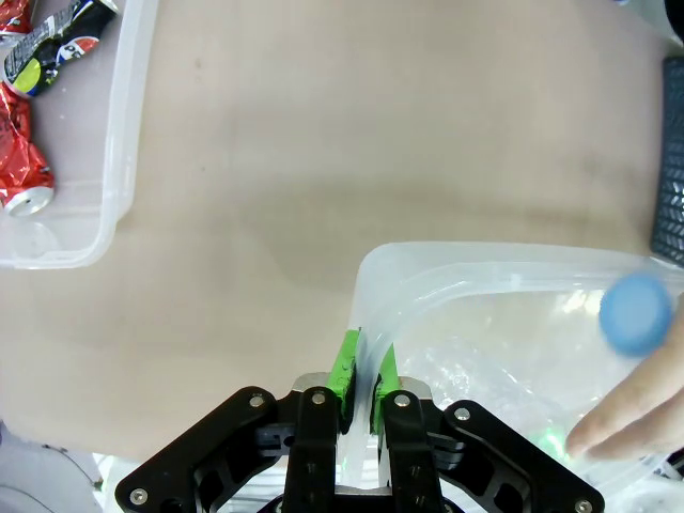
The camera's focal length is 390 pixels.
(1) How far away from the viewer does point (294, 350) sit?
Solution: 0.369 metres
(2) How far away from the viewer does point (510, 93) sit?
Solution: 0.327 metres
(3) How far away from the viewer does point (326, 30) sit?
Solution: 0.289 metres
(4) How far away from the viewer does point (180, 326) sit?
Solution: 0.344 metres
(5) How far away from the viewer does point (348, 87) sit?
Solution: 0.306 metres
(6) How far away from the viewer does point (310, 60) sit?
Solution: 0.295 metres
